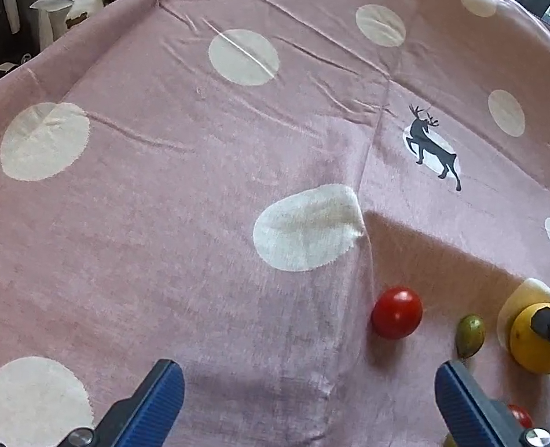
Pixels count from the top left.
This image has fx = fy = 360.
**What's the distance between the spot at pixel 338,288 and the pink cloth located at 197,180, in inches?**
about 4.6 in

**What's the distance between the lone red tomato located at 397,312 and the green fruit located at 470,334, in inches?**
about 2.3 in

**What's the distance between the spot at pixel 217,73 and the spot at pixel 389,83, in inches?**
about 7.2 in

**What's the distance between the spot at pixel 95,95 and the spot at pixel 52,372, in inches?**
about 7.6 in

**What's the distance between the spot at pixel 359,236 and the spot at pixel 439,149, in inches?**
about 7.3 in

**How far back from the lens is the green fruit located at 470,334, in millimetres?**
about 189 mm

